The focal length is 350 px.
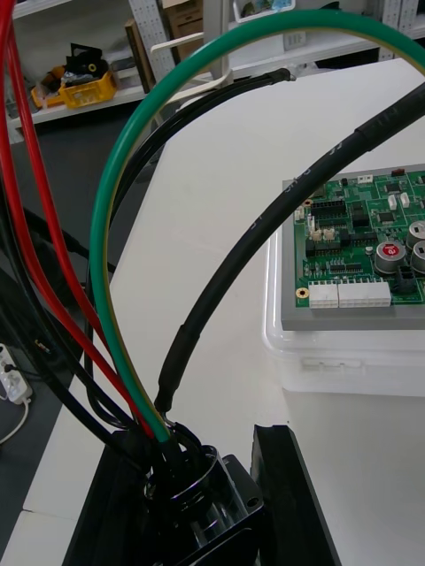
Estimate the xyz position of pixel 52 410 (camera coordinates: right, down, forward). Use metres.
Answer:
(-0.642, 0.531, 1.413)

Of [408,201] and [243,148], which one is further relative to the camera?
[243,148]

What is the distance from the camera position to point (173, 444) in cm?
8.9

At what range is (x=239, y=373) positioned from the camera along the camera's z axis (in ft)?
1.238

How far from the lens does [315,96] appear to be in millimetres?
725

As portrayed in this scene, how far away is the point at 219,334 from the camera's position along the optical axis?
1.365ft

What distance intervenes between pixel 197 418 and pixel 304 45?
2494mm

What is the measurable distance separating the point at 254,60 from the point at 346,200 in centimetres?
234.0

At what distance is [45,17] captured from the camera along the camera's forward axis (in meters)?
2.388

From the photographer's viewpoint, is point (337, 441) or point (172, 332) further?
point (172, 332)

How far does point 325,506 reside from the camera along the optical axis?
0.924 ft

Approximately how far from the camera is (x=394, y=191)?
28.3cm

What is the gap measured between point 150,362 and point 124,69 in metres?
2.625

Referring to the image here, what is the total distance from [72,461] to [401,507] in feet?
1.020

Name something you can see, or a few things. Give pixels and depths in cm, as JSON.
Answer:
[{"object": "socket", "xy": [188, 478], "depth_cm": 8.6}]

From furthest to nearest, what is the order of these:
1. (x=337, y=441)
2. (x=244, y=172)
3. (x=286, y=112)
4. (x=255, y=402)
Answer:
(x=286, y=112) → (x=244, y=172) → (x=255, y=402) → (x=337, y=441)

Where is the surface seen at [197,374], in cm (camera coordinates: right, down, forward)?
(-1.3, 10.5, 39.0)

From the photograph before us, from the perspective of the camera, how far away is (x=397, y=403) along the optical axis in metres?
0.316
